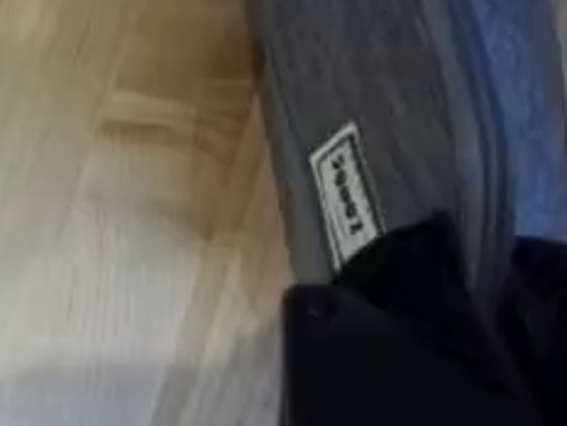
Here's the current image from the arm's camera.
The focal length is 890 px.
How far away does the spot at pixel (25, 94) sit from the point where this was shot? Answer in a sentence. The distance between the lens and the spot at pixel (25, 94) is 29.2 centimeters.
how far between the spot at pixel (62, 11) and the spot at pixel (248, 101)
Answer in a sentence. The spot at pixel (62, 11) and the spot at pixel (248, 101) sit about 7.1 centimeters from each other.
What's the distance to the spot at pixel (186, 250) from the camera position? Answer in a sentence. The image puts the spot at pixel (186, 250) at a depth of 28.3 centimeters.
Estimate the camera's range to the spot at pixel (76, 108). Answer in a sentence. The spot at pixel (76, 108) lies at roughly 29.2 centimeters from the camera.
